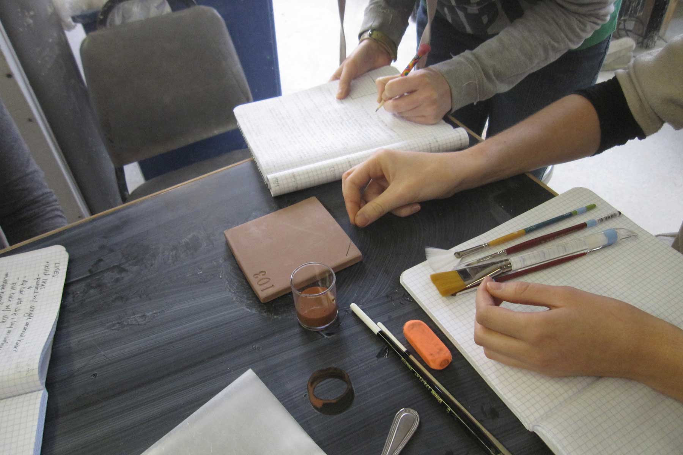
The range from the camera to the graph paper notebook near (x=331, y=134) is 27.6 inches.
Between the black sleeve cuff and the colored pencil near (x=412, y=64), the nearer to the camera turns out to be the black sleeve cuff.
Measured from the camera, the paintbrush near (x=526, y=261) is 21.4 inches away.
